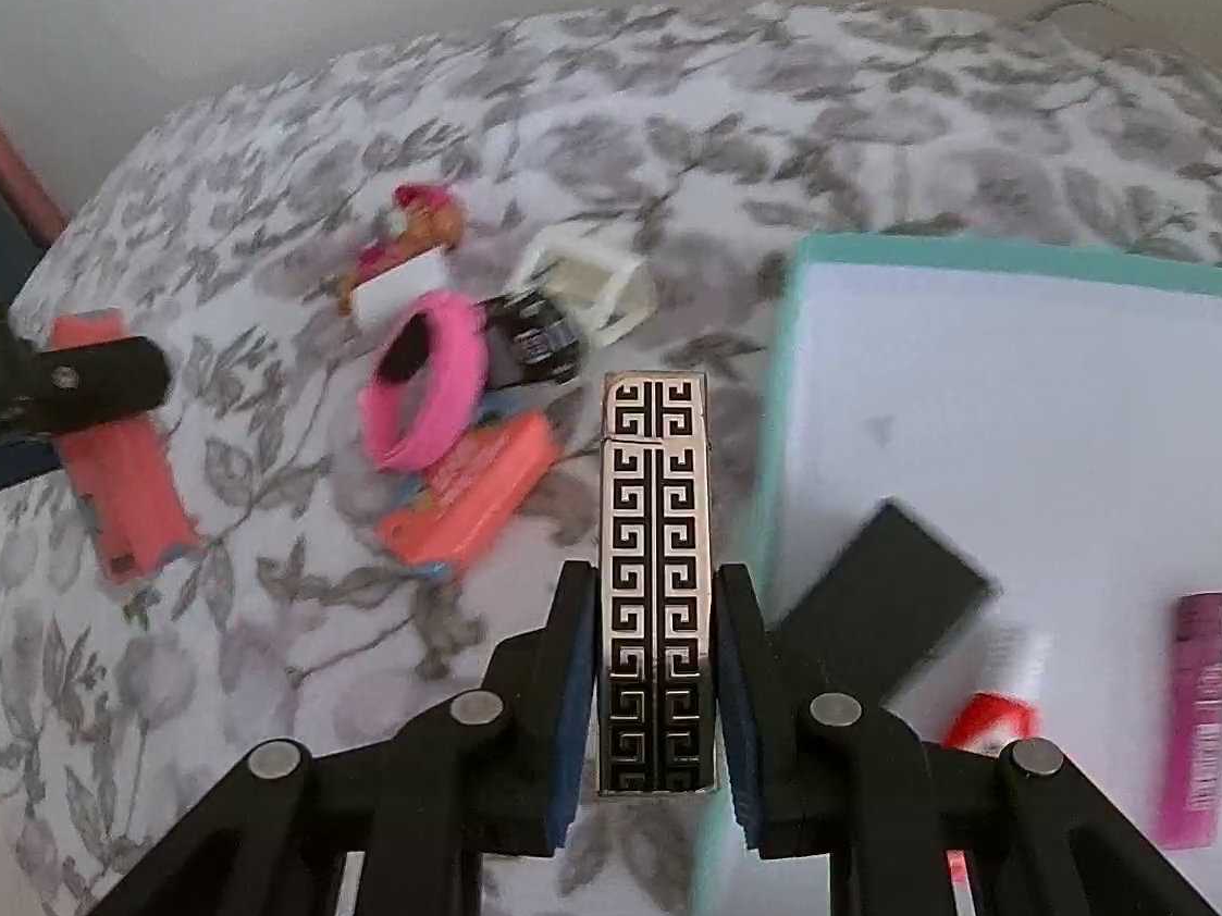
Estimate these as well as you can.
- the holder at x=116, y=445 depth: 12.6 cm
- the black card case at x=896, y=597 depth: 16.1 cm
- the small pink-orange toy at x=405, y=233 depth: 29.8 cm
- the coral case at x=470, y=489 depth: 22.1 cm
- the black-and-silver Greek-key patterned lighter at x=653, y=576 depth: 11.4 cm
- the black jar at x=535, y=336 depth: 22.3 cm
